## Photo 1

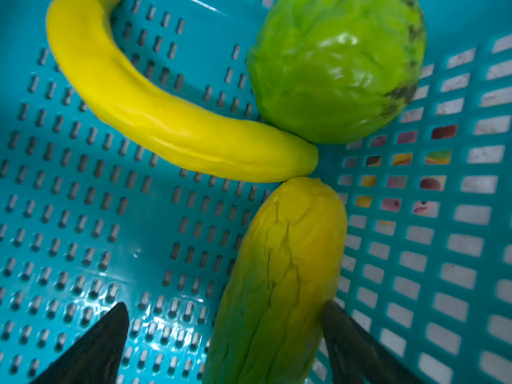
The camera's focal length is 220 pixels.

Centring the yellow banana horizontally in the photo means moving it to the right.
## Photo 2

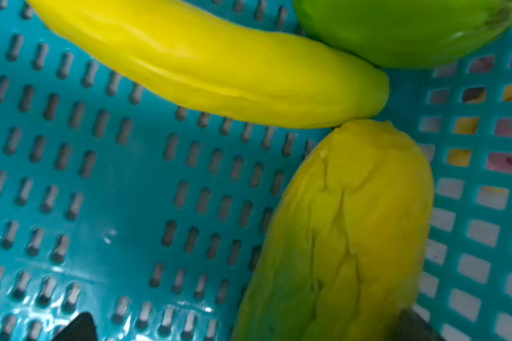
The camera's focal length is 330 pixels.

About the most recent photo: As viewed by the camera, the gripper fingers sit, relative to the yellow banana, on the right.
